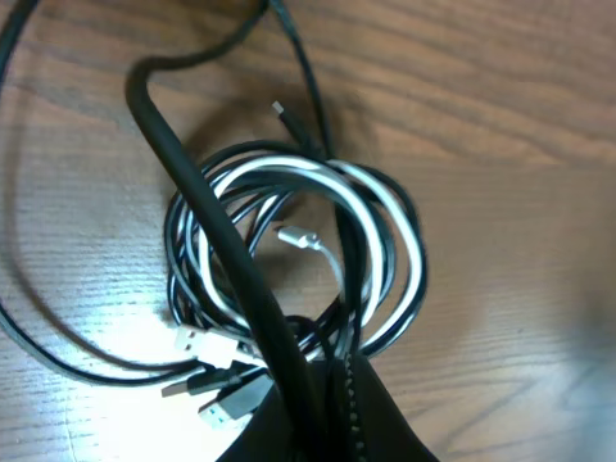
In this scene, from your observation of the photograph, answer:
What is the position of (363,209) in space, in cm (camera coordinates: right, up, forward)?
(2.6, 1.0, 19.5)

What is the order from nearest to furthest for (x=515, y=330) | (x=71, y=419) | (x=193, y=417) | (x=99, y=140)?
(x=99, y=140) < (x=71, y=419) < (x=193, y=417) < (x=515, y=330)

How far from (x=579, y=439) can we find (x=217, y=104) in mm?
457

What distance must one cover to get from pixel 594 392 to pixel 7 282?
0.472m

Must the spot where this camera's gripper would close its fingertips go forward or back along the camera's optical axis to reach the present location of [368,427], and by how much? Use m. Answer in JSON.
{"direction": "back", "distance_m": 0.032}

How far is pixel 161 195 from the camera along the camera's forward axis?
0.639 ft

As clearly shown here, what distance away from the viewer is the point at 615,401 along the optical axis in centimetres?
40.5

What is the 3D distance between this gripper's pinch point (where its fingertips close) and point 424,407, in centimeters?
24.0

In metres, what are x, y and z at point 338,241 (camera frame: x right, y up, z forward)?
(0.017, -0.006, 0.234)

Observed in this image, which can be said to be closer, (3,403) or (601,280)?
(3,403)

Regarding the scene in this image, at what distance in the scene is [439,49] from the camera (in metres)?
0.227

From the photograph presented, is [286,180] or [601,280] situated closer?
[286,180]

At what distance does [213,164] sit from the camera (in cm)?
18.9

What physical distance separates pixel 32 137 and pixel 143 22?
0.065 meters

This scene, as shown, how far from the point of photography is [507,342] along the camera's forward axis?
0.316 metres

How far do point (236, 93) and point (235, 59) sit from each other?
1.4 centimetres

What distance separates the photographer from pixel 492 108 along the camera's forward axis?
0.250 metres

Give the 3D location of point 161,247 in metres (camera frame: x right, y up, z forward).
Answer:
(-0.069, -0.008, 0.201)

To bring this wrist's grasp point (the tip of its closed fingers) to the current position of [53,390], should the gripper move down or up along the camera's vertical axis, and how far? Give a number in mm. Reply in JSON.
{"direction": "down", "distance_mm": 42}

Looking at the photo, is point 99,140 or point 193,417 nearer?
point 99,140

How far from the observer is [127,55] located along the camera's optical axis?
175 millimetres

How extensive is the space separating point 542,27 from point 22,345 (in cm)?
32.9

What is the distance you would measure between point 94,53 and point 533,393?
1.287 feet

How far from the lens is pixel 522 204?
11.10 inches

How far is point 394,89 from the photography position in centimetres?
22.3

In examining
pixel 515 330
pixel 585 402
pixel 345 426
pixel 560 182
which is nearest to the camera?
pixel 345 426

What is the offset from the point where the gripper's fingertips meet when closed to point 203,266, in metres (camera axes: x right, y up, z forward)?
(-0.050, 0.018, 0.094)
